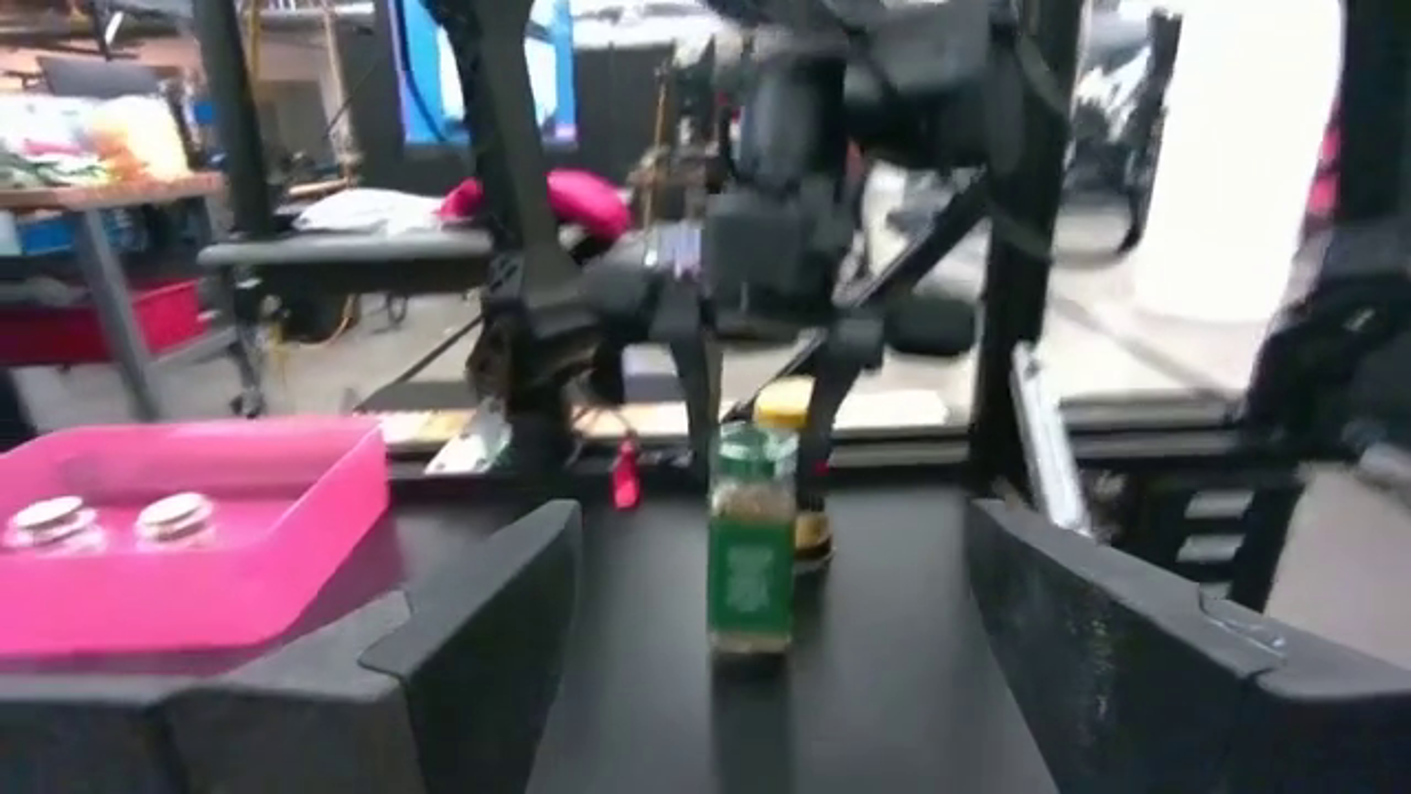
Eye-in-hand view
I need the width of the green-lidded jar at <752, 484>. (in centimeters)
3.9 centimeters.

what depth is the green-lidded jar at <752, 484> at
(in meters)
0.331 meters.

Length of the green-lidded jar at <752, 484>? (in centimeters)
11.7 centimeters.

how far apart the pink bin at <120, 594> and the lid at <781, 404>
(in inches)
14.7 inches.

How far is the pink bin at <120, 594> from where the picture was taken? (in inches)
15.0 inches.

